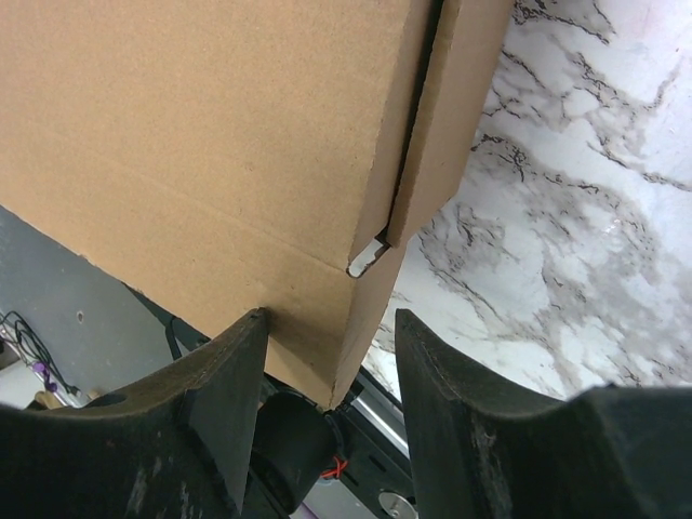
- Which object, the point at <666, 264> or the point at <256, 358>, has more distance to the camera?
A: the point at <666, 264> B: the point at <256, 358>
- A
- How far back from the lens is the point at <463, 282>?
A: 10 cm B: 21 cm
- B
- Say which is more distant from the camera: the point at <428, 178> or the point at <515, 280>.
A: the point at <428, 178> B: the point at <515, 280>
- B
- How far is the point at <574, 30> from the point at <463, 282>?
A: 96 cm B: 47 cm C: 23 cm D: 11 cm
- D
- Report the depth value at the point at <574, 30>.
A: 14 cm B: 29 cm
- A
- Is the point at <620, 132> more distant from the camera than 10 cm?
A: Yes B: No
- A
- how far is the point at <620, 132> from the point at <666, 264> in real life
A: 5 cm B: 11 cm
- A
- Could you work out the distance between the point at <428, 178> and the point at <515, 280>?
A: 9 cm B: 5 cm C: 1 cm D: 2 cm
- A
